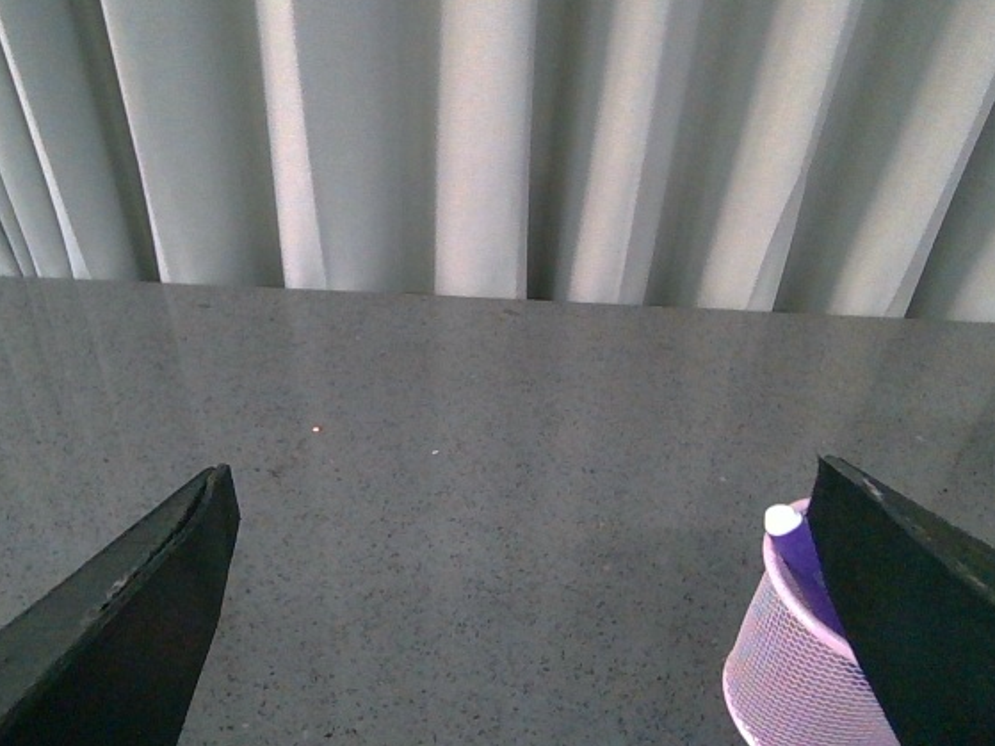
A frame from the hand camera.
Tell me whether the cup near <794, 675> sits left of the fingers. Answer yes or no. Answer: no
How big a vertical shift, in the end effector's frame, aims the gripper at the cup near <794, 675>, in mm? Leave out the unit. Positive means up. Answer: -188
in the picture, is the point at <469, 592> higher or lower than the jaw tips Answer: lower
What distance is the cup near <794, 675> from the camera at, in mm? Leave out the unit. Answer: 281
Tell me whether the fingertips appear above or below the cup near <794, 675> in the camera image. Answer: above
